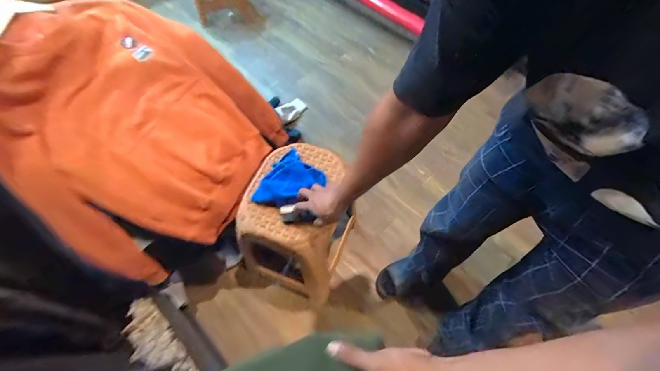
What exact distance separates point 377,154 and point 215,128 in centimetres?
62.4

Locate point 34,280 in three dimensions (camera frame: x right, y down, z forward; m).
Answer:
(-0.828, 0.267, 0.810)

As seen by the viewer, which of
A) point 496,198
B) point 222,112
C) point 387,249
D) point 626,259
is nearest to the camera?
point 626,259

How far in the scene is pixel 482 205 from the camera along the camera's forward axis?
2.107ft

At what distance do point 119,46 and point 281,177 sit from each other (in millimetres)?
548

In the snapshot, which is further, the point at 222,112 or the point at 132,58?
the point at 222,112

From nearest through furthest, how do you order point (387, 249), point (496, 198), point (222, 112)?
point (496, 198)
point (222, 112)
point (387, 249)

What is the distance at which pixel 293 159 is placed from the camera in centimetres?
81.9

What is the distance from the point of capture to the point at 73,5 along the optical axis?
0.764 m

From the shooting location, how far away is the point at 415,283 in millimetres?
1030

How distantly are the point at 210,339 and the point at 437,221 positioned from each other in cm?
87.7

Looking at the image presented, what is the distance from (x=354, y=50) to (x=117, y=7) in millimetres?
1269

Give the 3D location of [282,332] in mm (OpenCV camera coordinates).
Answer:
(-178, 554, 1090)

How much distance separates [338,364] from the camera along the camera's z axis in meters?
0.346

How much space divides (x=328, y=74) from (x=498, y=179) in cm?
133.0

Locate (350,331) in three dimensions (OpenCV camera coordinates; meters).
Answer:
(0.076, 0.544, 1.078)

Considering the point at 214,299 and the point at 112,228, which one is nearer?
the point at 112,228

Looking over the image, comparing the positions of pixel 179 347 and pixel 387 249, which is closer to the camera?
pixel 179 347

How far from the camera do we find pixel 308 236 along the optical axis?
2.361 feet

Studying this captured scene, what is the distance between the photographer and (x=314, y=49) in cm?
167.2

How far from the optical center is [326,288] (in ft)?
3.415

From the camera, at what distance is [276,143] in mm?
1104

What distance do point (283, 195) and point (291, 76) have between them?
1.047m
